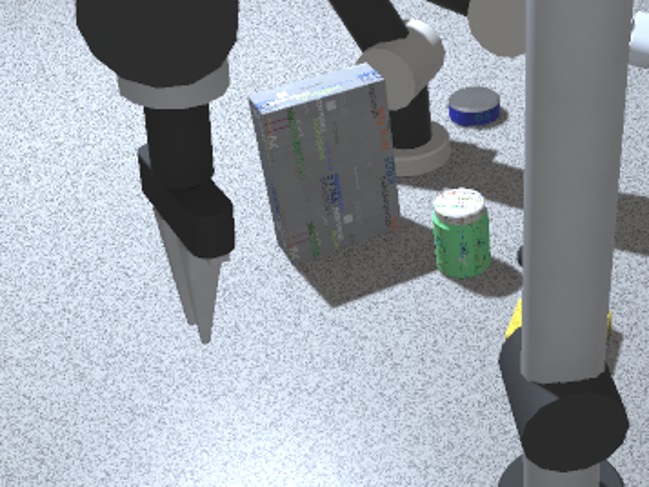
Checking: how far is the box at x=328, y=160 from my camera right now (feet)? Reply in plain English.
Maybe 4.4 ft.
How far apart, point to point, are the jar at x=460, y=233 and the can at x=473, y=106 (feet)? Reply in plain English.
Roughly 1.4 ft.
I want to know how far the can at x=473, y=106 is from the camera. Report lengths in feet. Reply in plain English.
Maybe 5.3 ft.
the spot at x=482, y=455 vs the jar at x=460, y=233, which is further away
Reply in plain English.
It's the jar at x=460, y=233.
